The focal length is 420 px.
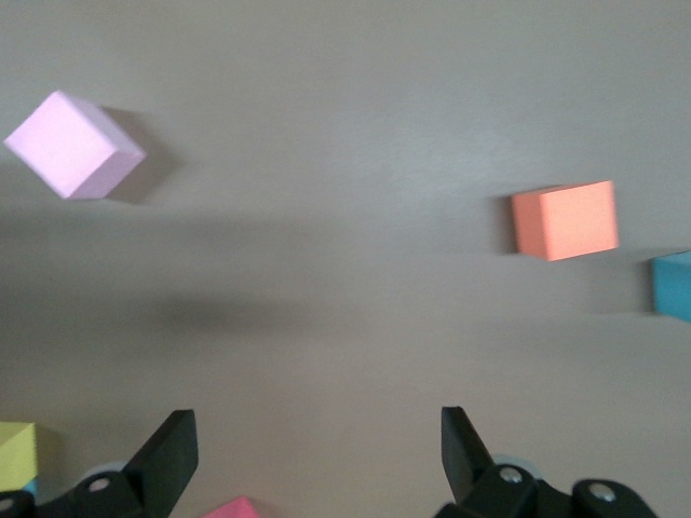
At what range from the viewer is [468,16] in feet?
1.262

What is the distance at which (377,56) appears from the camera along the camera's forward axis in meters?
0.387

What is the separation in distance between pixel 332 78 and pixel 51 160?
0.247 m

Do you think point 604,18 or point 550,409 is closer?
point 604,18

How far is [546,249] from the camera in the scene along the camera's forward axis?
0.364m

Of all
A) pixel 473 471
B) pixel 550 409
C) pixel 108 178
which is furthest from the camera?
pixel 550 409

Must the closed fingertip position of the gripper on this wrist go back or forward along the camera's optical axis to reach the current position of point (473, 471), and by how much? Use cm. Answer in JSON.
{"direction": "back", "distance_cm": 5.1}

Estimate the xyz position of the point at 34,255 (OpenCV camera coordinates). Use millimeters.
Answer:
(-304, -5, 400)

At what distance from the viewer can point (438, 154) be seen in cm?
40.3

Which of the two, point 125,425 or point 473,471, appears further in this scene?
point 125,425

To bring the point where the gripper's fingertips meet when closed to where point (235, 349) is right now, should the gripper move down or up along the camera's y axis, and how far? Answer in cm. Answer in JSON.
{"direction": "down", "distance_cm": 3.0}

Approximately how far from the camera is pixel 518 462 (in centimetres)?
45.6

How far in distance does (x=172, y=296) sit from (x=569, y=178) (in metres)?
0.411

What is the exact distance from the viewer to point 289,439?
0.441 metres

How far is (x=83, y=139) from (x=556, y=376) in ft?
1.635

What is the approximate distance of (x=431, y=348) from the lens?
43.2 cm

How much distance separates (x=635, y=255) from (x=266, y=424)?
42.1 centimetres

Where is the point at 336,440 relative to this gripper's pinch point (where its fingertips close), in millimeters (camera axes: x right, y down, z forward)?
(-2, 132, 279)

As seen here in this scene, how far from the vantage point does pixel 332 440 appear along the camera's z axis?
443 millimetres

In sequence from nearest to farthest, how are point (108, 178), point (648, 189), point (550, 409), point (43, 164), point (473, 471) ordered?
point (473, 471) → point (43, 164) → point (108, 178) → point (648, 189) → point (550, 409)

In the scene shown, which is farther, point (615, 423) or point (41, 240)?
point (615, 423)

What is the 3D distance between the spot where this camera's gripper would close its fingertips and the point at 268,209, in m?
0.271

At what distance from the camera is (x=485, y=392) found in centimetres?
44.2

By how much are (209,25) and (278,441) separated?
41.4 centimetres

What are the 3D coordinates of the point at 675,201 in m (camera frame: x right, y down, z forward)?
(0.332, -0.060, 0.419)

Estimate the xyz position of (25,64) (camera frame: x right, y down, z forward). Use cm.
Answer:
(-29.1, -17.8, 37.5)

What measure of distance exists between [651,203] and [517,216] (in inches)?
5.53
